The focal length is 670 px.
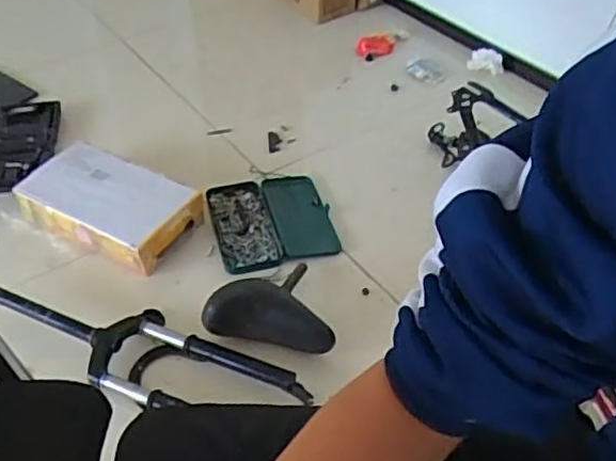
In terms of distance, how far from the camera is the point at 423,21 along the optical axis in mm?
2008

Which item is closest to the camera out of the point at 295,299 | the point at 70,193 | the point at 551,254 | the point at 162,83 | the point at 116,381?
the point at 551,254

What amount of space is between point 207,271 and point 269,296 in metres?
0.226

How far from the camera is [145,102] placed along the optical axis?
1.749 meters

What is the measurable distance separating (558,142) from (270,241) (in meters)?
1.099

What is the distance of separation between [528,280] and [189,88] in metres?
1.578

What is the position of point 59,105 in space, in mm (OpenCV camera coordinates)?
(-634, -320, 1668)

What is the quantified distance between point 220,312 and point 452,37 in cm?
119.2

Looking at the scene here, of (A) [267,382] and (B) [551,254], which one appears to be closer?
(B) [551,254]

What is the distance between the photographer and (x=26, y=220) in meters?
1.348

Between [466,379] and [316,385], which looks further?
[316,385]

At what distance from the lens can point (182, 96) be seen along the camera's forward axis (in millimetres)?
1785

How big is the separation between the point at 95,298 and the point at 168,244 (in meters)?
0.175

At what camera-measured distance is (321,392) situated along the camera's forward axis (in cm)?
111.7

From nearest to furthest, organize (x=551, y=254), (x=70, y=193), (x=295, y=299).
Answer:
(x=551, y=254)
(x=295, y=299)
(x=70, y=193)

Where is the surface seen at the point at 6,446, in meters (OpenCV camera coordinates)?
(-0.272, 0.195, 0.592)

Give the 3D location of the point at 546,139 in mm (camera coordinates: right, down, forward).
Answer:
(106, -41, 303)

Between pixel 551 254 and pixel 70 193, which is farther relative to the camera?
pixel 70 193

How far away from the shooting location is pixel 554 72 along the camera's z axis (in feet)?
6.308

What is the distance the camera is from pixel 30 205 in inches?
52.98

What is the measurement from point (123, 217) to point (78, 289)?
20.8 centimetres

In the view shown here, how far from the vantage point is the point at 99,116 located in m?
1.734

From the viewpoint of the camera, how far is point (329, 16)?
6.900 feet
